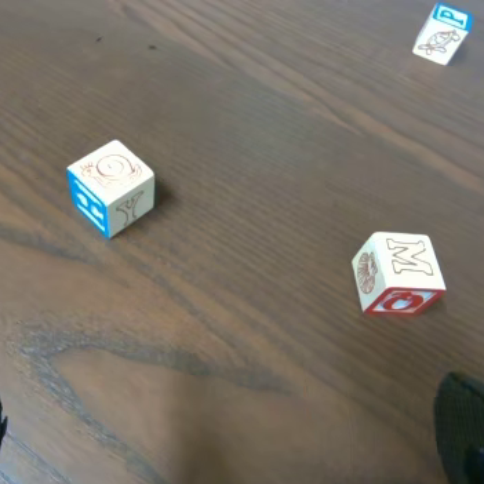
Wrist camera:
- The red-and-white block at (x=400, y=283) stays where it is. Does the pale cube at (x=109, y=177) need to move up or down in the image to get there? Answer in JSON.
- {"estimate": "down"}
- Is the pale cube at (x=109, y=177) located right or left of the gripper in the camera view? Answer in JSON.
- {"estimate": "left"}
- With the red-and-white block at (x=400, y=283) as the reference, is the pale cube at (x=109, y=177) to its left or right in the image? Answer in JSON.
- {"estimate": "left"}
